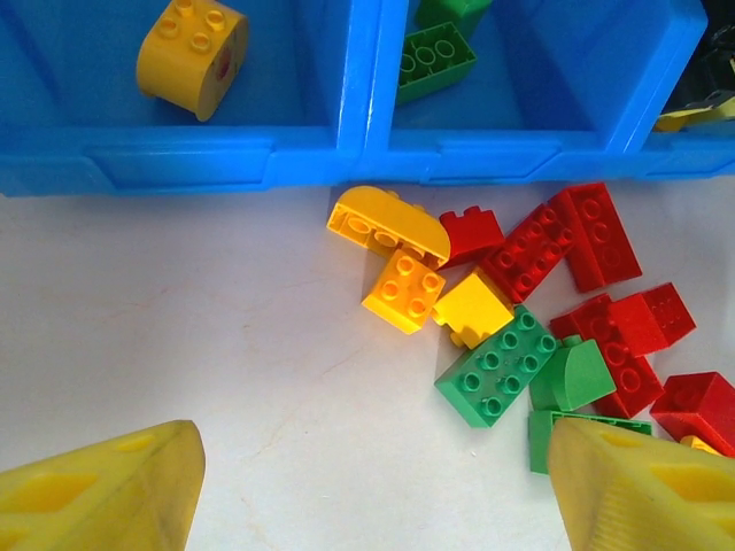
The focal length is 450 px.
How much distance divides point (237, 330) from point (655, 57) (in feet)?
0.80

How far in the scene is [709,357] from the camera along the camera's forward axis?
0.969 ft

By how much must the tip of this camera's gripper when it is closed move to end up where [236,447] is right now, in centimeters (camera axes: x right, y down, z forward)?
(-6.3, 4.5, 11.4)

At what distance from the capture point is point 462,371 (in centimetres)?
22.7

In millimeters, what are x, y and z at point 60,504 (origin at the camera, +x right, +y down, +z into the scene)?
(-50, 37, 72)

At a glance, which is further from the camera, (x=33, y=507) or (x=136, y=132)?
(x=136, y=132)

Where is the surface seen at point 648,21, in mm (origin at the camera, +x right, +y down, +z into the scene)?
(136, -123, 216)

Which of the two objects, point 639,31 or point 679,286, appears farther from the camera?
point 679,286

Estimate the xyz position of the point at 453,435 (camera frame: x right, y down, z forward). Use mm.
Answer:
(44, 84, 236)

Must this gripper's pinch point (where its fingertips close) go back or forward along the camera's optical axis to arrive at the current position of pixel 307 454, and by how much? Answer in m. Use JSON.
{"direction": "forward", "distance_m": 0.121}

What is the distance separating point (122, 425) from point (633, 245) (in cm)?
32.3

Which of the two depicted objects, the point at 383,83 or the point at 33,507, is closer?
the point at 33,507

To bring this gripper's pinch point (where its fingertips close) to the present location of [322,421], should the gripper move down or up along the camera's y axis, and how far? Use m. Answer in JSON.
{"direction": "down", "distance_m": 0.037}

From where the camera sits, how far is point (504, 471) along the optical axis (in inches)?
9.34

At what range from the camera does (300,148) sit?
0.20m

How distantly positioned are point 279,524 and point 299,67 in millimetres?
247

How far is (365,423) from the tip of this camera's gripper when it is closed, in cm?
13.9

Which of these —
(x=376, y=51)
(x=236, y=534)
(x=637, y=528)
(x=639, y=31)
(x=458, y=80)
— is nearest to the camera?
(x=637, y=528)

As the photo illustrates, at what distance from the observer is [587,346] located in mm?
237

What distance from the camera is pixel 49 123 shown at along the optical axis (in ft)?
0.70

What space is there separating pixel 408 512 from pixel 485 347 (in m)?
0.09

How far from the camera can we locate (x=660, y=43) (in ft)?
0.70

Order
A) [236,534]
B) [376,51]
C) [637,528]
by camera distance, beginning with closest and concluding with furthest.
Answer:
[637,528]
[376,51]
[236,534]

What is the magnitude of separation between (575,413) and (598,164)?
14.2cm

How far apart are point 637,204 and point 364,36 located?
0.25 m

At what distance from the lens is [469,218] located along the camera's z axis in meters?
0.24

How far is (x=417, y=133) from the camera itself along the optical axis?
0.22 meters
